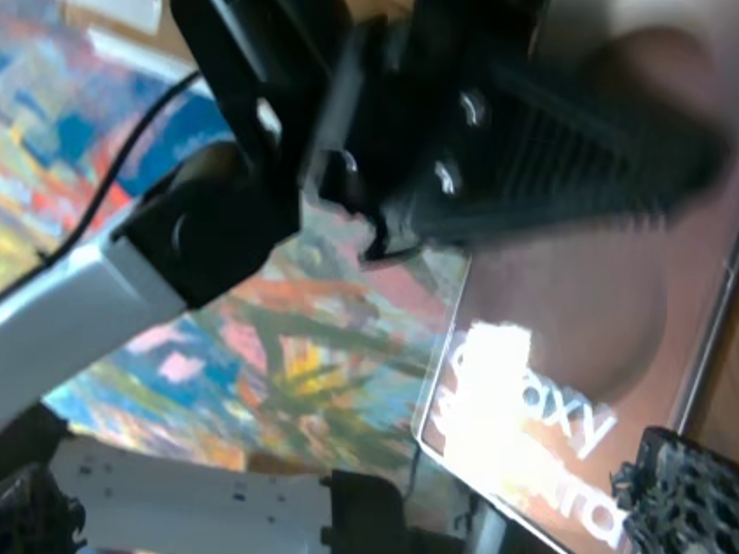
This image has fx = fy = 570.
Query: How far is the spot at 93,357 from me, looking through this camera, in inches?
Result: Approx. 11.5 inches
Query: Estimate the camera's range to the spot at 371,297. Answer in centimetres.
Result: Approx. 107.3 centimetres
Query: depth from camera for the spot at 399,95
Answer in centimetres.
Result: Approx. 17.8 centimetres
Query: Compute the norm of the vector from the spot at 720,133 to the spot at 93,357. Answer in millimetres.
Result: Approx. 286 millimetres
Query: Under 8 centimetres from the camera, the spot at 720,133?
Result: No
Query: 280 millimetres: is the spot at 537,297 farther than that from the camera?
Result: No
